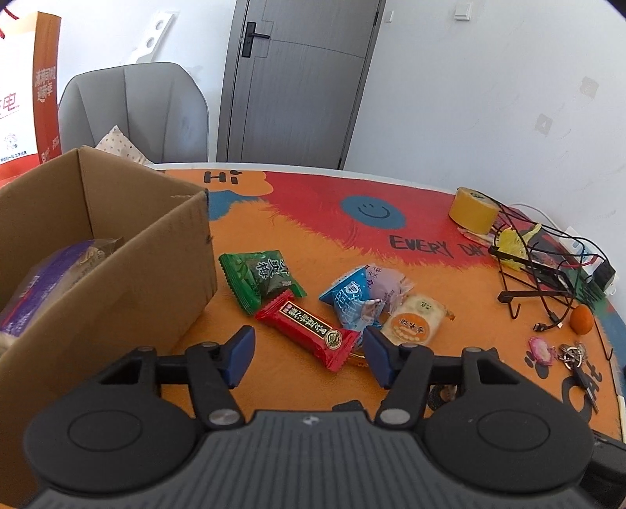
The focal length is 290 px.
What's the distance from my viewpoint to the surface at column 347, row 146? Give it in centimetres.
190.3 centimetres.
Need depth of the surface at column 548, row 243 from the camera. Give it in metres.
0.481 metres.
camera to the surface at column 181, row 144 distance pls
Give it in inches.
29.3 inches.
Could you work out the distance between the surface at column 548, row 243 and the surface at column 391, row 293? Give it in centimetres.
53.6 centimetres.
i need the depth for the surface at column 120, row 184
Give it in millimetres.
174 millimetres.
